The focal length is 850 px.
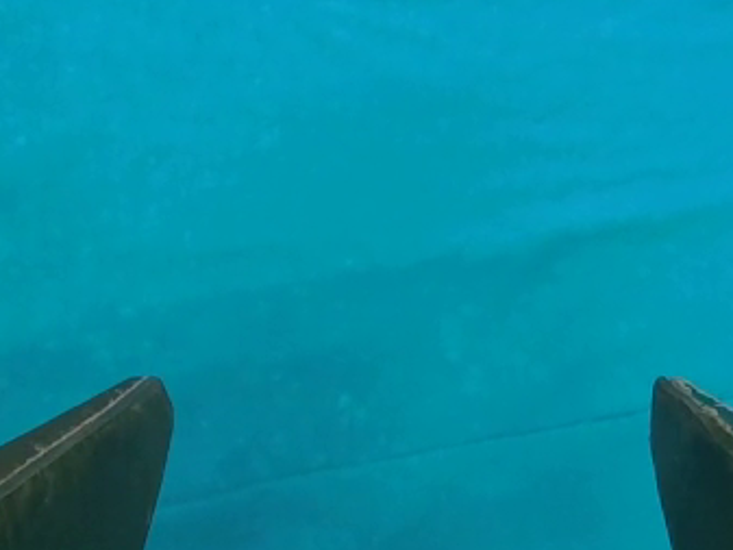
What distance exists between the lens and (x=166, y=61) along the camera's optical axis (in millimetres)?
260

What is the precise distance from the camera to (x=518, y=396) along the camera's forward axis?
256mm

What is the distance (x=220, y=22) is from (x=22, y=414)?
0.128 meters

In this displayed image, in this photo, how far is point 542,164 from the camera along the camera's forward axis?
280 millimetres

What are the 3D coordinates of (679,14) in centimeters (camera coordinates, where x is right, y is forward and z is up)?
(12.0, 31.2, 10.0)

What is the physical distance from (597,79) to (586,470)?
136 mm

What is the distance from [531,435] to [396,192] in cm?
8.5

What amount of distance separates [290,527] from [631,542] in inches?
4.07

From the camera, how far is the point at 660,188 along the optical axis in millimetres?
288

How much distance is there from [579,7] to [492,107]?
0.191 feet

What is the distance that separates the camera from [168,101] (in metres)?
0.257

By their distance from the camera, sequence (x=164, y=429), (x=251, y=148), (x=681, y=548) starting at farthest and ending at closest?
(x=251, y=148), (x=164, y=429), (x=681, y=548)

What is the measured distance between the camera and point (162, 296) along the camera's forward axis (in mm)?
242

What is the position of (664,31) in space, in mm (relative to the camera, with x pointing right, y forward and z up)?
(112, 308, 92)

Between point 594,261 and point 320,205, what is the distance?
0.302ft

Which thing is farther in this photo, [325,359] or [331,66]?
[331,66]

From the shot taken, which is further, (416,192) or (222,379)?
(416,192)

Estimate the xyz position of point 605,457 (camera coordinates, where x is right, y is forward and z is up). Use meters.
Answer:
(0.074, 0.257, -0.056)

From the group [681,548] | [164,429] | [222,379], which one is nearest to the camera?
[681,548]

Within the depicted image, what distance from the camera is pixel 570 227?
0.905 feet

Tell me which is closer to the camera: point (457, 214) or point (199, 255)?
point (199, 255)

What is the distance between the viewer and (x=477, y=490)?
0.806ft

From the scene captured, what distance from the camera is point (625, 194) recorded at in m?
0.284
